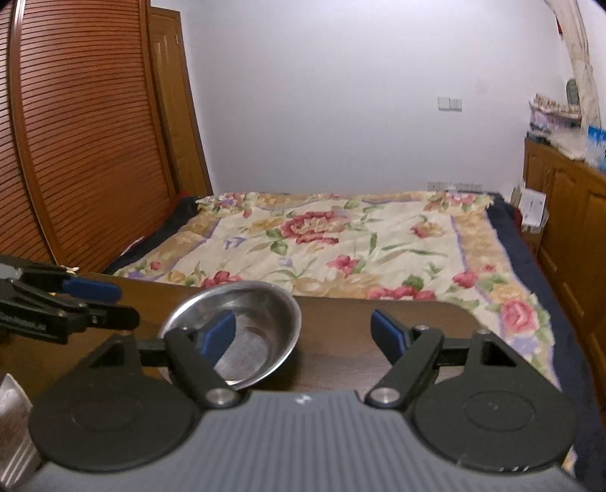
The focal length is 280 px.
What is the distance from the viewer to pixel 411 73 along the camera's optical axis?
56.76 inches

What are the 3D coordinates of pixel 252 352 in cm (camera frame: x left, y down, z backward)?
(4.3, 8.4, -22.0)

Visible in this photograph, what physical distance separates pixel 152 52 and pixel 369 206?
49.92 inches

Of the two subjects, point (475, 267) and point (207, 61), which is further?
point (207, 61)

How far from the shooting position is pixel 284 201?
1354 millimetres

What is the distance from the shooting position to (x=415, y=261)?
776mm

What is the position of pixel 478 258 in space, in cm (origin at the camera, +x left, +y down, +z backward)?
(-52.0, 2.2, -72.8)

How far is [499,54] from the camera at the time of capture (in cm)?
114.4

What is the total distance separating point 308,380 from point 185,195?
1280mm

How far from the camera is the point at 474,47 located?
119.4 centimetres

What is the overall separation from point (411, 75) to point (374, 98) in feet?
0.99

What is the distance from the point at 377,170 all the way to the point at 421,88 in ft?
2.18

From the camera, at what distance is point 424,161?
67.50 inches

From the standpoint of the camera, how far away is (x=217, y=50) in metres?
1.67

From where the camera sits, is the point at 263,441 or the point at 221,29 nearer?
the point at 263,441

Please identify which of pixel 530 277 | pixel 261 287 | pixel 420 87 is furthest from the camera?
pixel 420 87

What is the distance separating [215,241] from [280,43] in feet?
4.89

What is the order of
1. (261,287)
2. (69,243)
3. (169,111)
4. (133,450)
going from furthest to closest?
(169,111) → (69,243) → (261,287) → (133,450)

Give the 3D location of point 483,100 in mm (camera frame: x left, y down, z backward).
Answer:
(-1166, -987, -1361)

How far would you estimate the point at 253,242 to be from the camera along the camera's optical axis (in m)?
1.02

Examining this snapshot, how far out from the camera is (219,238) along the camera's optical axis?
1090 mm

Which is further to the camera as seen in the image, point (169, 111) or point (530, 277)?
point (169, 111)

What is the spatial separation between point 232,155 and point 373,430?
228.7 cm
